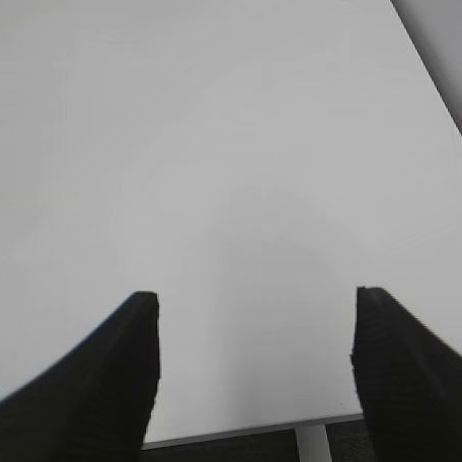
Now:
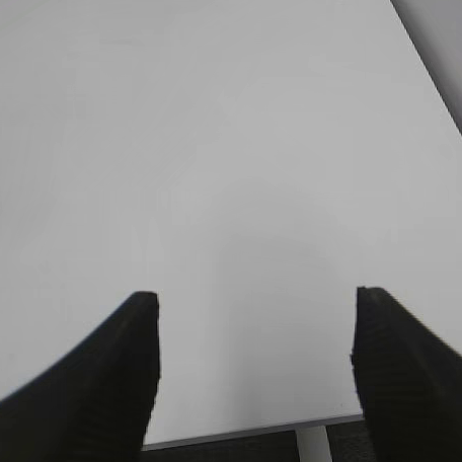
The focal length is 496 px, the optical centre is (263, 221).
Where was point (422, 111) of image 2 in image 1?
[423, 112]
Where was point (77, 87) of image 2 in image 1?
[78, 87]
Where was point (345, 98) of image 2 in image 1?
[346, 99]
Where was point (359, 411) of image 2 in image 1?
[358, 411]
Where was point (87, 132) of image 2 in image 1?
[88, 132]
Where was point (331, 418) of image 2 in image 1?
[330, 417]
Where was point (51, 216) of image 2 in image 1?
[51, 216]
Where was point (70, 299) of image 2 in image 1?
[70, 299]
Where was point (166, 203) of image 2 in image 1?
[167, 203]
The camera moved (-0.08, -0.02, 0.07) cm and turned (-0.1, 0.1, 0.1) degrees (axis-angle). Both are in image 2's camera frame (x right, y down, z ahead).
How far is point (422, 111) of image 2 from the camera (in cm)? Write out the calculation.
Same point in image 1: (423, 112)
Lens distortion: small
Corrected for the turn = (423, 112) rotated by (0.1, -0.1, -0.1) degrees = (422, 111)
Disparity in x = 422 - 422 = 0 px, too small to triangulate
Depth by eye ≈ 51.2 cm
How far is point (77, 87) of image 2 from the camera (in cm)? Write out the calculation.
Same point in image 1: (78, 87)
Lens distortion: small
Corrected for the turn = (78, 87) rotated by (0.1, -0.1, -0.1) degrees = (77, 86)
Disparity in y = 86 - 87 = -1 px, too small to triangulate
Depth by eye ≈ 52.9 cm
